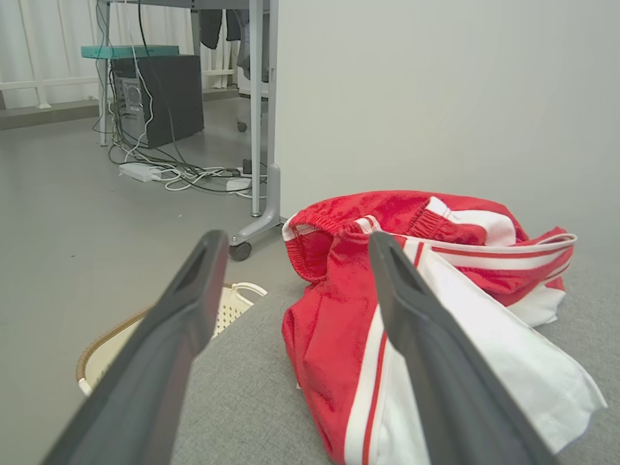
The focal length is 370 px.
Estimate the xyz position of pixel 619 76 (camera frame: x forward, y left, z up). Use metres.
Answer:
(0.594, -0.520, 0.263)

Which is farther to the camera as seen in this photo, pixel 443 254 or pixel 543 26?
pixel 543 26

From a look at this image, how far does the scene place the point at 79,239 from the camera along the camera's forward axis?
3.558 ft

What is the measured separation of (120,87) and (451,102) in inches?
59.85

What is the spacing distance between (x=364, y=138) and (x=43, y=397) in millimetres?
840

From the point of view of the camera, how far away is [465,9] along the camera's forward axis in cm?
68.3

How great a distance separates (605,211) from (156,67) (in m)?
1.736

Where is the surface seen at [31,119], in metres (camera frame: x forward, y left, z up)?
(1.976, 1.548, 0.627)

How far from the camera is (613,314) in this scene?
324mm

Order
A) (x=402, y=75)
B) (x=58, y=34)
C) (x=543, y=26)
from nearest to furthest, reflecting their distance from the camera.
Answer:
(x=543, y=26) → (x=402, y=75) → (x=58, y=34)

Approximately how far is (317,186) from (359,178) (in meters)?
0.138

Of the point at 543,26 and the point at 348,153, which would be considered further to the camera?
the point at 348,153

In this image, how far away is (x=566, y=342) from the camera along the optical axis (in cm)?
29.4

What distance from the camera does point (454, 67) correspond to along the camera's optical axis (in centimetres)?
73.3

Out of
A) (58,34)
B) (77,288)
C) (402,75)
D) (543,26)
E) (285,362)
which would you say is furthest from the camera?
(58,34)

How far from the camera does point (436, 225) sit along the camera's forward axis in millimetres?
279

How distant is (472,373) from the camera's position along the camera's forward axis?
0.214 ft

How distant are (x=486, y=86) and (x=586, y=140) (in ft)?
0.673

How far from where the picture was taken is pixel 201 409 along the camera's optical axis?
248 mm

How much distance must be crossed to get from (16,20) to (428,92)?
2351mm

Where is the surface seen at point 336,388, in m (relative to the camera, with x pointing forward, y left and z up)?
(0.223, -0.016, -0.093)

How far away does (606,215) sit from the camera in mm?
683
